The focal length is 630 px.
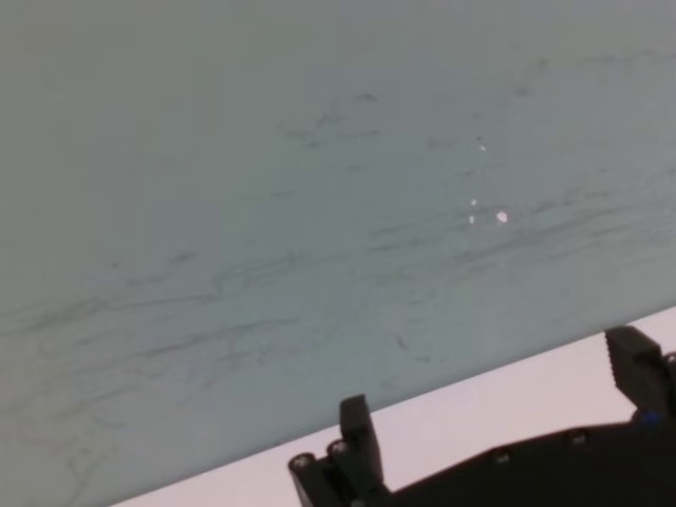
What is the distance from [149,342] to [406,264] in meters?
0.202

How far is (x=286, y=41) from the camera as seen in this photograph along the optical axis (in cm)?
44.7

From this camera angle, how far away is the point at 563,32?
0.501 meters

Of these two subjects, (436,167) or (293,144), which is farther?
(436,167)

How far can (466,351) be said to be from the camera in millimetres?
530

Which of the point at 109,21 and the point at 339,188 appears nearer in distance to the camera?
the point at 109,21

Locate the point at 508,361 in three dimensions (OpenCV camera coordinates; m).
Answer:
(0.138, 0.082, 0.542)

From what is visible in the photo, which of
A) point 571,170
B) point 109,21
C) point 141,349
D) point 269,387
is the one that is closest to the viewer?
point 109,21

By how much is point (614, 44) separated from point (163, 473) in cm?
48.6

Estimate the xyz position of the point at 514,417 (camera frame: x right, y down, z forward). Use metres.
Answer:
(0.121, 0.109, 0.455)

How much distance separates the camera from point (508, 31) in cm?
48.9

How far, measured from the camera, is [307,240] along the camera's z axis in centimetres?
47.8

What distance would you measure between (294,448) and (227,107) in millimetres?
258

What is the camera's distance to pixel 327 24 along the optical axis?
453 mm

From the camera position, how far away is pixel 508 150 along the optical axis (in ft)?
1.665

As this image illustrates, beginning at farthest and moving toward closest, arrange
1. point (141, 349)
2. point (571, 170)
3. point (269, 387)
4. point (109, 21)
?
point (571, 170), point (269, 387), point (141, 349), point (109, 21)

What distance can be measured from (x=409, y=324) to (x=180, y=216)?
0.649ft

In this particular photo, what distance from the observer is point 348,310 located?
1.628 ft

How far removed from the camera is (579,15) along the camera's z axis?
1.647ft

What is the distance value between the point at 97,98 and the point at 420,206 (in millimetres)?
243

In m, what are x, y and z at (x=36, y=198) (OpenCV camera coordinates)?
(-0.205, -0.045, 0.425)

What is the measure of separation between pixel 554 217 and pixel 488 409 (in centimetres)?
17.0

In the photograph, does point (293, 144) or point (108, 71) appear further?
point (293, 144)
